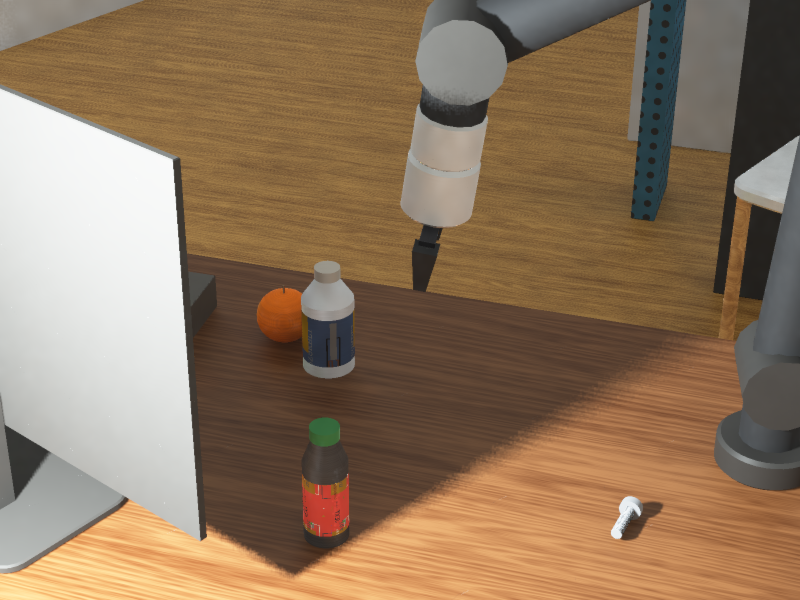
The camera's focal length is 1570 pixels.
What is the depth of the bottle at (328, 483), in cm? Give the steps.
Real size ≈ 4.5 cm
Edge pixels: (302, 483), (348, 483)
Apparent size = 348 − 302 = 46 px
Distance from the camera = focal length × real size / apparent size = 1570 × 4.5 / 46 = 153.6 cm
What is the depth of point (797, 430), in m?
1.645
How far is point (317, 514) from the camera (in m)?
1.543
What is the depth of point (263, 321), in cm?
186.5
